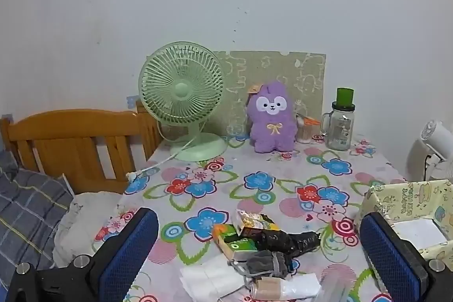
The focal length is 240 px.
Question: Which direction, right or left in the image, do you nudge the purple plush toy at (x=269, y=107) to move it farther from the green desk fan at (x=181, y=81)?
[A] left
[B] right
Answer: B

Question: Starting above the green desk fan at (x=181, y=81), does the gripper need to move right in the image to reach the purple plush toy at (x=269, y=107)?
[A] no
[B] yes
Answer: B

